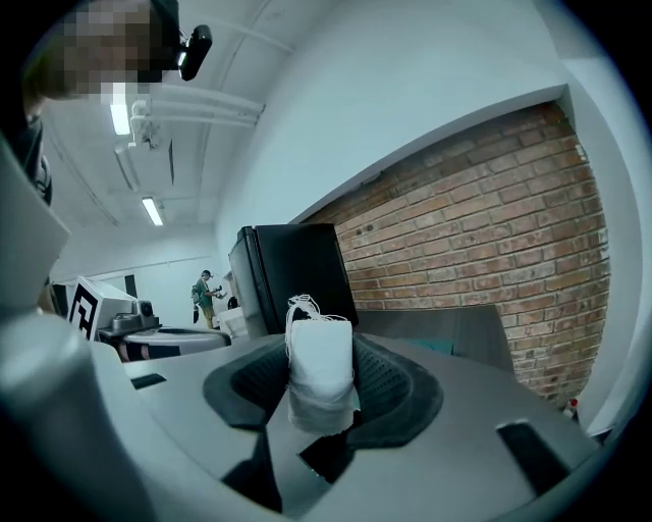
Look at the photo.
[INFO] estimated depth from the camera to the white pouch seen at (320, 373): 7.9 cm.
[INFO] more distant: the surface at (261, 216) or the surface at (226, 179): The surface at (226, 179).
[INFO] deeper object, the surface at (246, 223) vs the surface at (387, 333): The surface at (246, 223).
